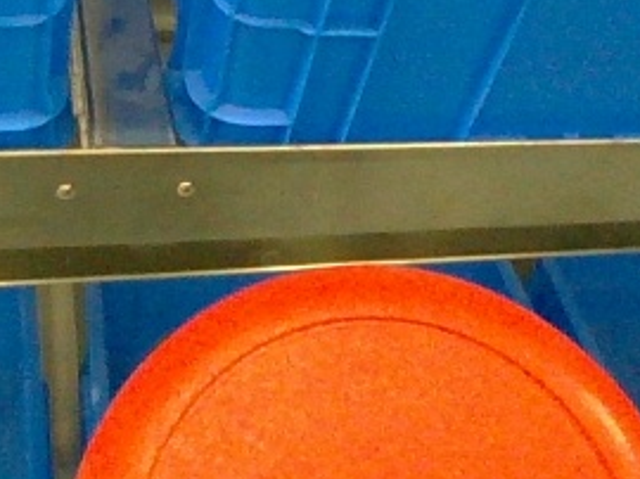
- Say the depth of point x=347, y=330. Roughly is fine.
- 69 millimeters
- Say the depth of point x=555, y=238. Roughly is fine.
- 490 millimeters
- Say the depth of point x=596, y=216. Roughly is fine.
- 491 millimeters
- Say the depth of point x=562, y=202. Roughly is fine.
- 474 millimeters
- Say the depth of point x=596, y=167. Roughly is fine.
- 465 millimeters
- Say the depth of point x=354, y=280. Roughly is fine.
- 70 millimeters
- How far is point x=562, y=202 from point x=596, y=167? Roughly is fine.
- 23 millimeters
